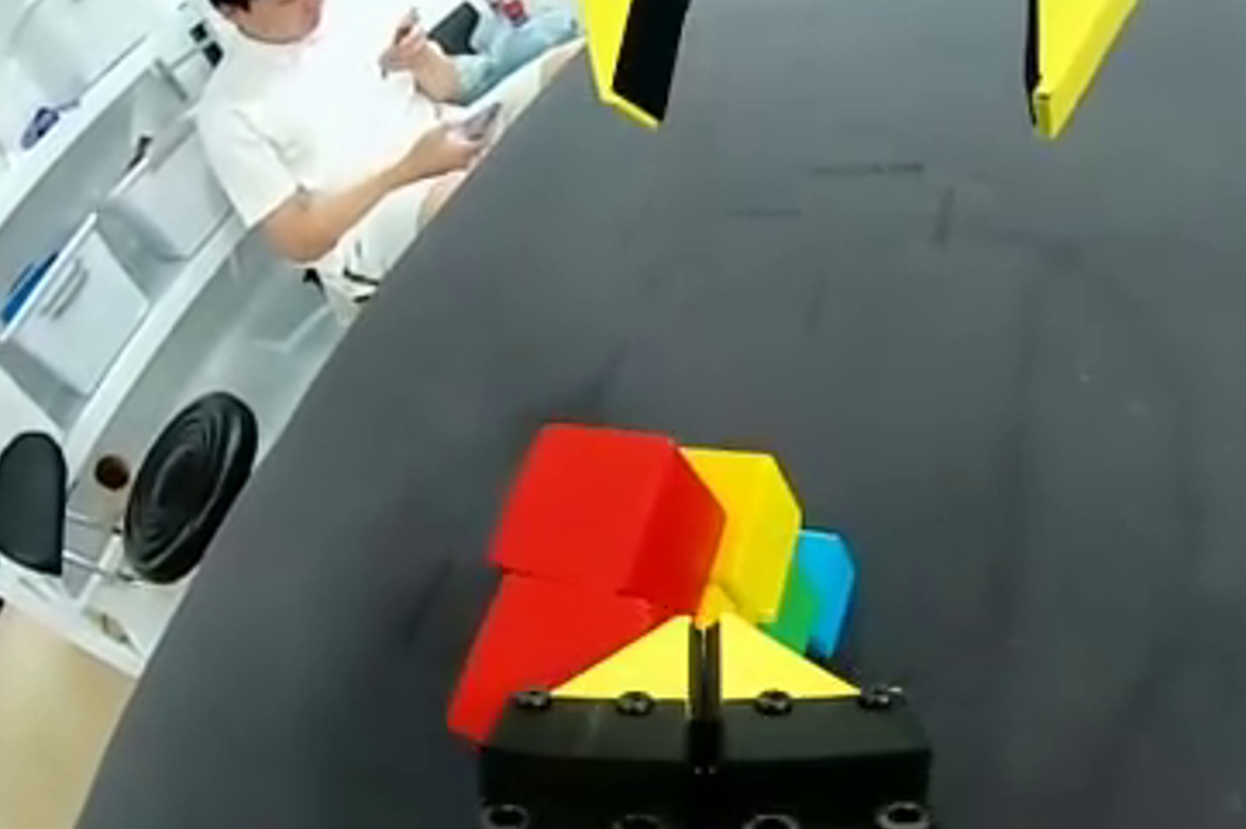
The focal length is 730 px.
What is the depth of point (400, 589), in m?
0.278
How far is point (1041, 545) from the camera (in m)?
0.203
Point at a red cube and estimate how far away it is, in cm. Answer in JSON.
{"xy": [610, 514], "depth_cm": 12.2}
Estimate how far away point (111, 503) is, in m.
1.001
